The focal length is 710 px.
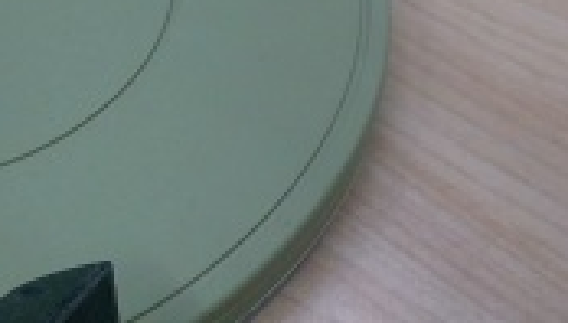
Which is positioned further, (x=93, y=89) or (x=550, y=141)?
(x=550, y=141)

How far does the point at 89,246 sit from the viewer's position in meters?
0.101

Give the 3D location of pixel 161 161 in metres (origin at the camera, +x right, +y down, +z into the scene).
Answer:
(-0.020, 0.000, 0.122)

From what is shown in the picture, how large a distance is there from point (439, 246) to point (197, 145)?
4.5cm

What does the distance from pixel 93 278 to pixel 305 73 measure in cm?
6.3

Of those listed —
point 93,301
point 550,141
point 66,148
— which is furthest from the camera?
point 550,141

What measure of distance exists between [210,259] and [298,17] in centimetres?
5.1

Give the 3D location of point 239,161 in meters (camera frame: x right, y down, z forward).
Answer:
(-0.007, 0.000, 0.121)

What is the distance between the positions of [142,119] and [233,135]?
0.051 ft

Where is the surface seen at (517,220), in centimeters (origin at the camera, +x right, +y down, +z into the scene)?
(4.3, 1.1, 12.5)

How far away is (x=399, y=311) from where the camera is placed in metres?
0.116

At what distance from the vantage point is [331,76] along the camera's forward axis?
0.426 feet

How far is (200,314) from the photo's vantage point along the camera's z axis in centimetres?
10.6

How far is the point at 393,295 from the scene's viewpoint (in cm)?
11.8

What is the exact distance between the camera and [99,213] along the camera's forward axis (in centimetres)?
11.7

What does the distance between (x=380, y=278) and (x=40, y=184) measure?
5.5cm

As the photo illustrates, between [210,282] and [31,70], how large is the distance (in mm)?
42

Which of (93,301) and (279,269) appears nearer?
(93,301)

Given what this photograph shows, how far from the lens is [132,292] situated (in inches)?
3.94

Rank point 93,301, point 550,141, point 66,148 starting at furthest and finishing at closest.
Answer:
point 550,141 → point 66,148 → point 93,301

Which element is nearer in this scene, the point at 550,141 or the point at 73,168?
the point at 73,168

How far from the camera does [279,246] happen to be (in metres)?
0.113

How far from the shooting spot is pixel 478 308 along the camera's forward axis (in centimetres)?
11.6
